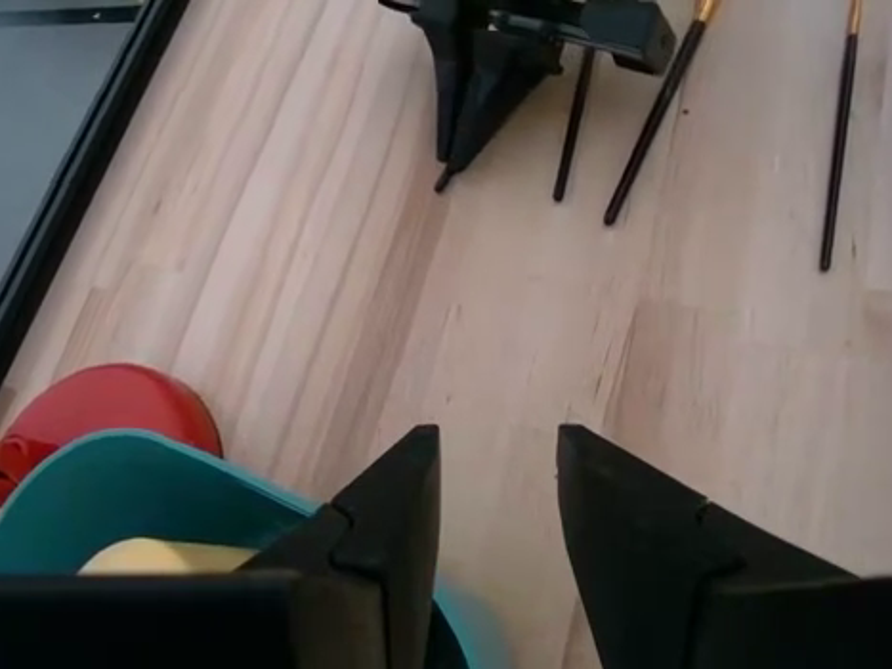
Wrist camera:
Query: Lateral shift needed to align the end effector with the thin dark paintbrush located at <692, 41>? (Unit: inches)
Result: right: 4.9 in
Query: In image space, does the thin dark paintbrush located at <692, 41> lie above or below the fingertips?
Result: above
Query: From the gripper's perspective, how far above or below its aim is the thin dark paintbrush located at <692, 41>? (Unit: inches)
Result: up: 3.9 in
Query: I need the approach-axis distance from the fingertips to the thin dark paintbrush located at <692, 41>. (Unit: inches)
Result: 10.8 in
